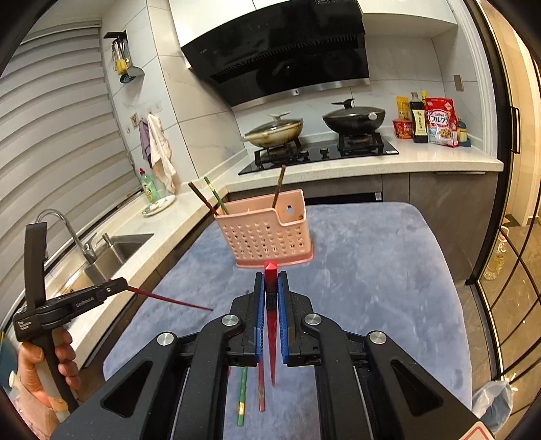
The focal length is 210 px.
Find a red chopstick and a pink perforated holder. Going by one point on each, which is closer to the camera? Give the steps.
Red chopstick: pixel (132, 289), depth ≈ 23.9 cm
Pink perforated holder: pixel (260, 233), depth ≈ 42.7 cm
Depths: 23.9 < 42.7
Closer to the camera: red chopstick
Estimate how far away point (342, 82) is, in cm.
94.0
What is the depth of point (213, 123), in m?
1.085
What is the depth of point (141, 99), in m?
0.788
